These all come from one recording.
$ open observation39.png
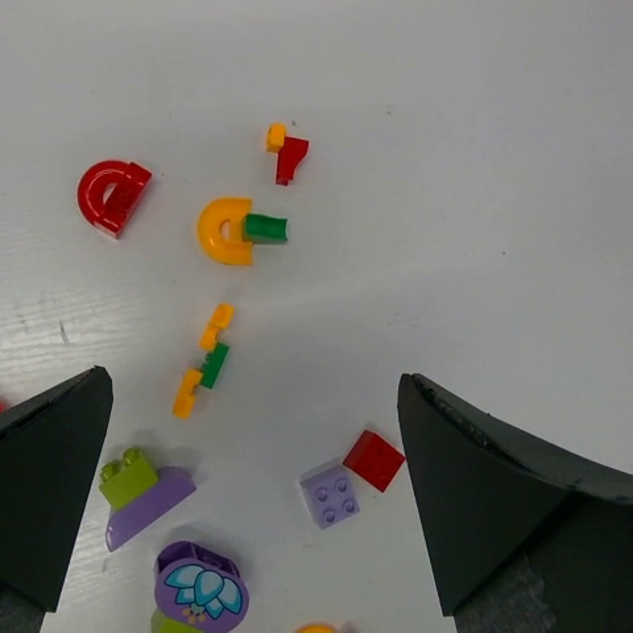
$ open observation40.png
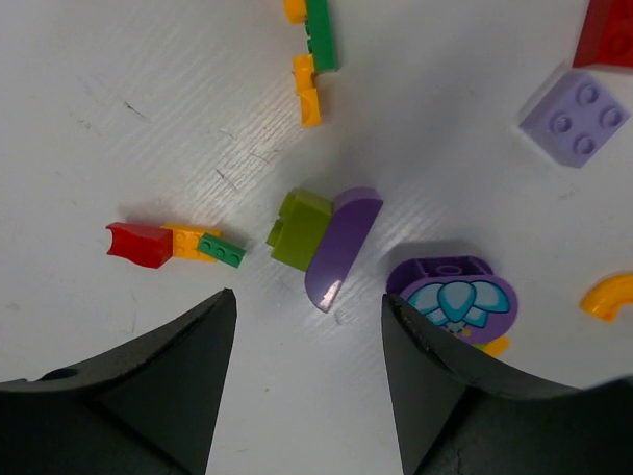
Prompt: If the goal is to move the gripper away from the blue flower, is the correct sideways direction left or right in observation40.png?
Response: left

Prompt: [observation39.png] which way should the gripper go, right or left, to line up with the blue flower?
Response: left

